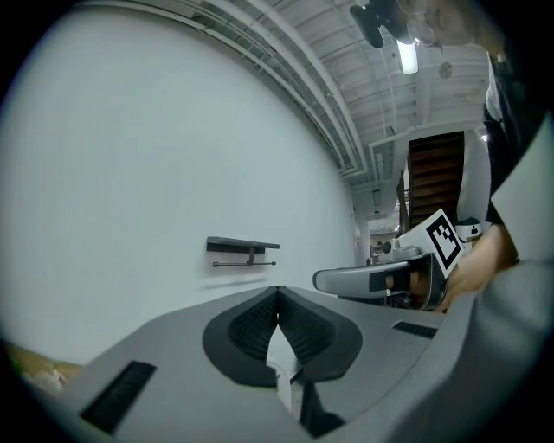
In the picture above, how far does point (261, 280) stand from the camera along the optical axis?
576mm

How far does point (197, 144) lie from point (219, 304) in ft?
1.88

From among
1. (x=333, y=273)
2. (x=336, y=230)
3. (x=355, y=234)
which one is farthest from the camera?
(x=355, y=234)

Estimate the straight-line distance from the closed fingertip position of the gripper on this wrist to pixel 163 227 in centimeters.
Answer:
41.0

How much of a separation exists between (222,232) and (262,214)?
0.23 m

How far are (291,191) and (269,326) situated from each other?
83.9 cm

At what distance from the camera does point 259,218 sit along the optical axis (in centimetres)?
62.2

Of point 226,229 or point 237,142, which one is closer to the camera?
point 226,229

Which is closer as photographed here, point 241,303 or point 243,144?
point 241,303

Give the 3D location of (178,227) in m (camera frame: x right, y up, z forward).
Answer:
(-0.307, -0.019, 0.359)

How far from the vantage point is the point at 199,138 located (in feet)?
1.42

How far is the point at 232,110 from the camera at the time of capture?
56.9 centimetres

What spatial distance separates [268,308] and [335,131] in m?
2.33

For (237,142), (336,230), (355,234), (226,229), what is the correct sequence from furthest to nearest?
(355,234)
(336,230)
(237,142)
(226,229)

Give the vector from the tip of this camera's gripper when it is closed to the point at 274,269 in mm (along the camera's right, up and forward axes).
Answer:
(-12, -192, 540)

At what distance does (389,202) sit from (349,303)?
462.5 cm

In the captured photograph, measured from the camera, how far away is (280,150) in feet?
2.78

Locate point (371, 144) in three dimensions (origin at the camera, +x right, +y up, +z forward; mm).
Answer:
(1489, 1199, 1577)

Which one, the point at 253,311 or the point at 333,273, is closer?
the point at 253,311

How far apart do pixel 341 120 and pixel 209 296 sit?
2103 millimetres

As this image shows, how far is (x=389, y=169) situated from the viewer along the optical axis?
2.26 metres

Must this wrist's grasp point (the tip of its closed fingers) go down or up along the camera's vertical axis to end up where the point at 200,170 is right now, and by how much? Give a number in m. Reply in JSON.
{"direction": "up", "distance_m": 0.249}

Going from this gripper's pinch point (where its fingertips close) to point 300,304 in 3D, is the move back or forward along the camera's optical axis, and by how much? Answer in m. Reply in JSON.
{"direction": "back", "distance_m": 0.034}

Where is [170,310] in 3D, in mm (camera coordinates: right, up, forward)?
(-321, -271, 289)

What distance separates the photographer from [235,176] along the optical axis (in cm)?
54.6

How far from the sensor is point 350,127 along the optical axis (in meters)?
1.33

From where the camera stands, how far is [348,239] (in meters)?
1.97
